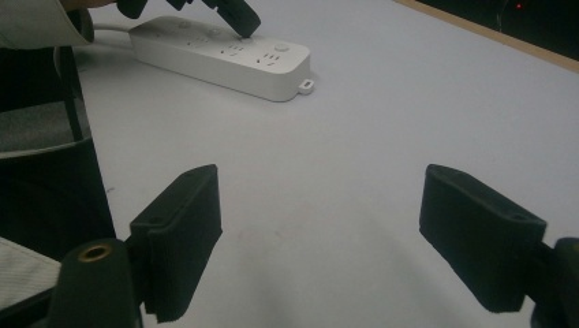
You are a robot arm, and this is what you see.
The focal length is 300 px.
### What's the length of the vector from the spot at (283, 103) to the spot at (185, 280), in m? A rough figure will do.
0.23 meters

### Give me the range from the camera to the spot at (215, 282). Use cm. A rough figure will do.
16 centimeters

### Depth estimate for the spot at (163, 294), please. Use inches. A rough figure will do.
3 inches

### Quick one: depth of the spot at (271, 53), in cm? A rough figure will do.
30 centimeters

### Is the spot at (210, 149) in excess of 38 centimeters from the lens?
no

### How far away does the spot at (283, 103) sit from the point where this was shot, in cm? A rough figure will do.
29 centimeters

